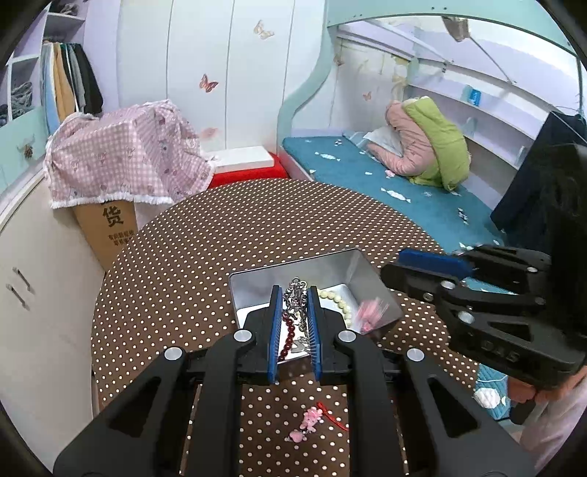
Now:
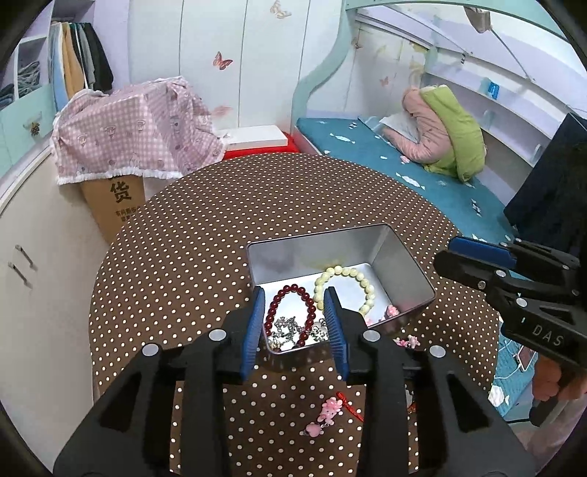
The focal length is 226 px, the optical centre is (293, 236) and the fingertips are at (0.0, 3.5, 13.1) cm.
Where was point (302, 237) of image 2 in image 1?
[279, 266]
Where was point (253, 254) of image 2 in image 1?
[235, 282]
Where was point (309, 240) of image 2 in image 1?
[287, 268]
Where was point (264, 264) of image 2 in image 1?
[246, 290]
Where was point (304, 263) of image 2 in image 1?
[283, 288]
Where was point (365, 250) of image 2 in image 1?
[341, 273]
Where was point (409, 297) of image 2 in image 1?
[382, 315]
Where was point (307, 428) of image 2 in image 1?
[290, 435]
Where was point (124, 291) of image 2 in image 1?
[122, 316]
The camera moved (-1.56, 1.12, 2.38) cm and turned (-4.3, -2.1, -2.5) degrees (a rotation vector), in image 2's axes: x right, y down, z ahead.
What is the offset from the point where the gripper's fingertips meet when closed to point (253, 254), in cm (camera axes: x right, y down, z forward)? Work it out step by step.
Match in image 1: (235, 282)
Lens distortion: too large to triangulate
Estimated depth ≈ 19.1 cm
Right of the camera = (x − centre x) × depth ÷ focal length = (253 − 293) × 19.1 ÷ 226 = -3.4 cm
Down from the camera = (y − centre y) × depth ÷ focal length = (254 − 236) × 19.1 ÷ 226 = 1.5 cm
From the fingertips = (right, down, depth) − fingertips = (-3.4, 1.5, 19.1) − (0.0, 3.5, 13.1) = (-3.4, -2.0, 6.0) cm
If I closed now, would that point be between the fingertips? no
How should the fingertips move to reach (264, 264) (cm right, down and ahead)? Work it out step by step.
Match in image 1: (246, 290)
Lens distortion: too large to triangulate
Estimated depth ≈ 20.7 cm
Right of the camera = (x − centre x) × depth ÷ focal length = (264 − 293) × 20.7 ÷ 226 = -2.7 cm
Down from the camera = (y − centre y) × depth ÷ focal length = (264 − 236) × 20.7 ÷ 226 = 2.6 cm
From the fingertips = (right, down, depth) − fingertips = (-2.7, 2.6, 20.7) − (0.0, 3.5, 13.1) = (-2.7, -0.9, 7.6) cm
If I closed now, would that point be between the fingertips? no
